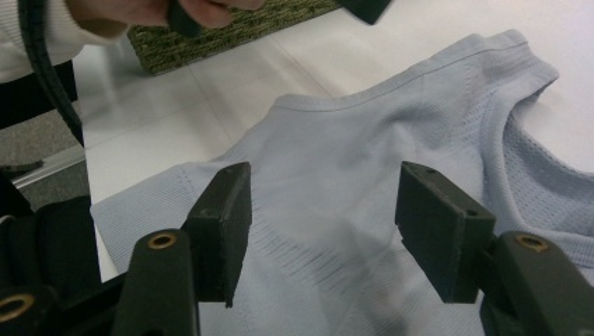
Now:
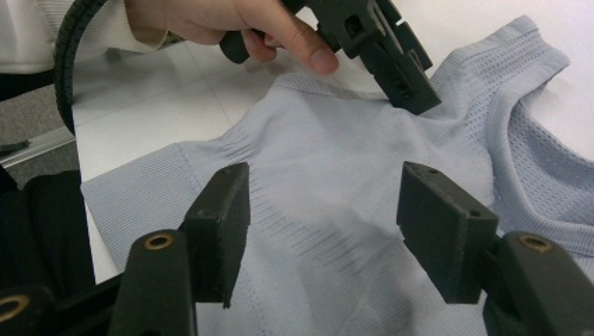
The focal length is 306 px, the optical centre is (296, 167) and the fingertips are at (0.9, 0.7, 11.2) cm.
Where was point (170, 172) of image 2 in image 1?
[174, 193]
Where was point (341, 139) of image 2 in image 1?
[336, 154]
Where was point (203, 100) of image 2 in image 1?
[205, 121]
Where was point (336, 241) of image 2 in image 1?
[325, 260]
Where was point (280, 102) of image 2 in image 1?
[279, 122]
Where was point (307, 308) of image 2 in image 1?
[296, 328]
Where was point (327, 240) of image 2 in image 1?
[316, 258]
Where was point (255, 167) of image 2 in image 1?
[254, 187]
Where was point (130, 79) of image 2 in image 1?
[136, 102]
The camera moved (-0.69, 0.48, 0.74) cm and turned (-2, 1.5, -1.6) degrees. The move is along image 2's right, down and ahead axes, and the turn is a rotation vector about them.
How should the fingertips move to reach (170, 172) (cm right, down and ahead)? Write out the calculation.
Match in image 1: (174, 193)
Lens distortion: small
With the camera's turn undone = (174, 193) rotated by (2, -1.5, 1.6) degrees = (164, 179)
Parallax in y = 179 - 172 = 7 px, too small to triangulate
Estimated depth ≈ 19.6 cm
Right of the camera = (x - centre x) × depth / focal length = (170 - 296) × 19.6 / 306 = -8.1 cm
Down from the camera = (y - centre y) × depth / focal length = (172 - 167) × 19.6 / 306 = 0.3 cm
From the fingertips = (right, down, depth) - fingertips = (-8.1, 0.3, 19.6) - (0.9, 0.7, 11.2) = (-9.0, -0.4, 8.4) cm
Would closing now pinch that exact spot? no
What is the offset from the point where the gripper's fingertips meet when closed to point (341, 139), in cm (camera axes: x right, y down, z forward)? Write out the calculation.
Match in image 1: (336, 154)
Lens distortion: small
With the camera's turn undone = (336, 154) rotated by (2, -1.5, 1.6) degrees = (328, 144)
Parallax in x = 328 - 341 = -13 px
Pixels from centre = 328 - 296 = 32 px
Depth = (focal length × move right - pixels from centre × move ahead) / parallax = (306 × (-0.69) - 32 × 0.74) / (-13) = (-211.14 - 23.68) / (-13) = -234.82 / (-13) = 18.1 cm
Right of the camera = (x - centre x) × depth / focal length = (341 - 296) × 18.1 / 306 = 2.7 cm
Down from the camera = (y - centre y) × depth / focal length = (139 - 167) × 18.1 / 306 = -1.7 cm
From the fingertips = (right, down, depth) - fingertips = (2.7, -1.7, 18.1) - (0.9, 0.7, 11.2) = (1.8, -2.4, 6.9) cm
Would closing now pinch that exact spot? no
